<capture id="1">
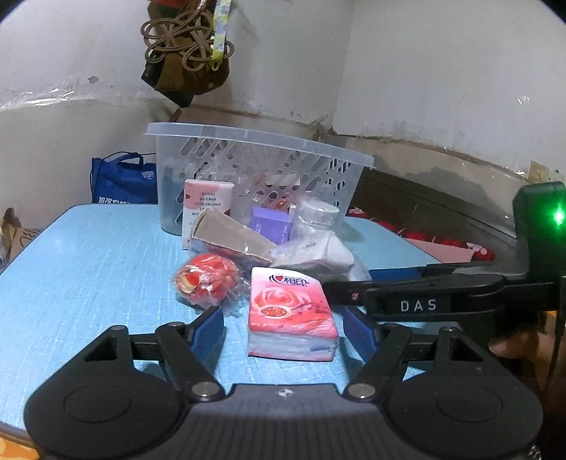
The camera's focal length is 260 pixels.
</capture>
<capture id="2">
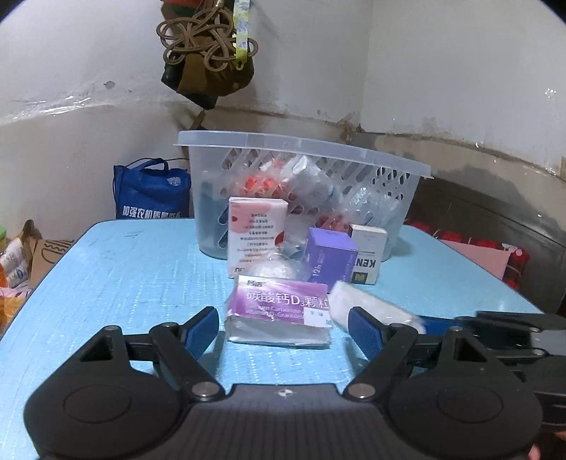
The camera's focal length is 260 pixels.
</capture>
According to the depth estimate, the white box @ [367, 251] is 9.6 inches from the camera.
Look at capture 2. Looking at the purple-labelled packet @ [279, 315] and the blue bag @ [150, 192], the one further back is the blue bag.
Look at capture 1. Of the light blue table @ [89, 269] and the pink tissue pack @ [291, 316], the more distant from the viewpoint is the light blue table.
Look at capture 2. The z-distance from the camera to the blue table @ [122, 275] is 8.7 inches.
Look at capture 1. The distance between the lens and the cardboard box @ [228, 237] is 8.3 inches.
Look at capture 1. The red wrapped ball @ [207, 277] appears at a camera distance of 7.0 inches.
